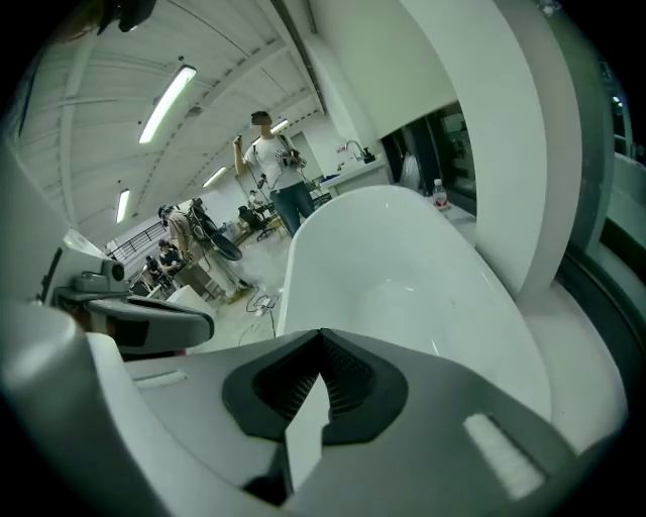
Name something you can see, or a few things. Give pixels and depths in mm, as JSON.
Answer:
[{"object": "tub", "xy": [403, 279], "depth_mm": 848}]

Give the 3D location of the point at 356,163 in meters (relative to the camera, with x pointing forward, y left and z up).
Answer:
(1.405, -0.357, 0.949)

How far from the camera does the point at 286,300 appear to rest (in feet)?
1.756

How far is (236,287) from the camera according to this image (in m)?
1.971

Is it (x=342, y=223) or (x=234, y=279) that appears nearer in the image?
(x=342, y=223)

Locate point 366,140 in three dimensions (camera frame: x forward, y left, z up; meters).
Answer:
(1.446, -0.507, 1.294)

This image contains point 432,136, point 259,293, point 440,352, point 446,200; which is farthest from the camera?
point 259,293

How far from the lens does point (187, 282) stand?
2.209m

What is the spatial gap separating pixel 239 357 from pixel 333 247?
91.3 cm

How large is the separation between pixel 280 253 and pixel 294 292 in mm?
2115

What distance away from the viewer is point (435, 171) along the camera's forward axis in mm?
862

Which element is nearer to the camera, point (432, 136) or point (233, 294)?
point (432, 136)

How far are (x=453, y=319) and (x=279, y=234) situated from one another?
141.14 inches

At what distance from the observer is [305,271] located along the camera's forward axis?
73.2cm

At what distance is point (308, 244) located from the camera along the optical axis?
869 millimetres

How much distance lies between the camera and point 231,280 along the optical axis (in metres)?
1.928

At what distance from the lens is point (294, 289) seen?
0.594 meters

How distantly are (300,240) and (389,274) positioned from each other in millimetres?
589
